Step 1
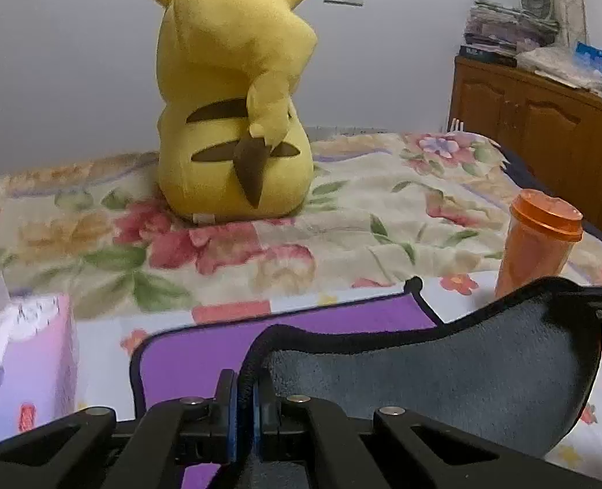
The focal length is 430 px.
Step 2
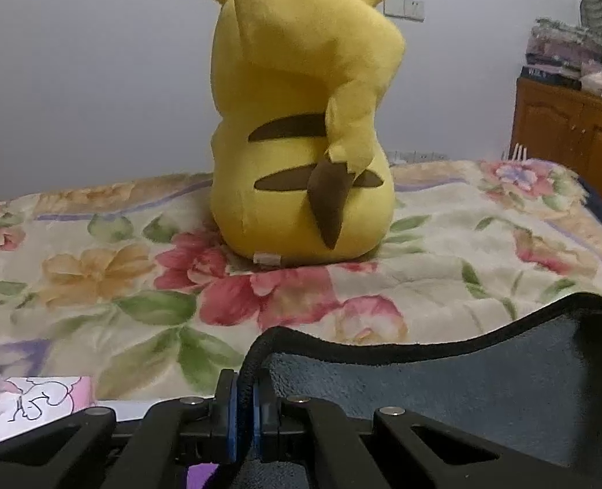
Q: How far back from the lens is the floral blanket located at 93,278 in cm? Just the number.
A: 46.5
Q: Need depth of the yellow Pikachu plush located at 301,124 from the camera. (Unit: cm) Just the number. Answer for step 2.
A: 46.8
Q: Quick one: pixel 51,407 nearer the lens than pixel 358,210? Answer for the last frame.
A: Yep
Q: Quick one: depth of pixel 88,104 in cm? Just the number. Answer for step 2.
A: 125.8
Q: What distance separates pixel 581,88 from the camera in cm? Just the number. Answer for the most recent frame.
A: 132.6
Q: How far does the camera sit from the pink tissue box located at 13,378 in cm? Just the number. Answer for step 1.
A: 22.1
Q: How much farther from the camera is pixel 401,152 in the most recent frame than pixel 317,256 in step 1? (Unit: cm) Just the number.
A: 111.0
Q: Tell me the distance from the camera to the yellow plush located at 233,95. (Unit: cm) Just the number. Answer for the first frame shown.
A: 55.6
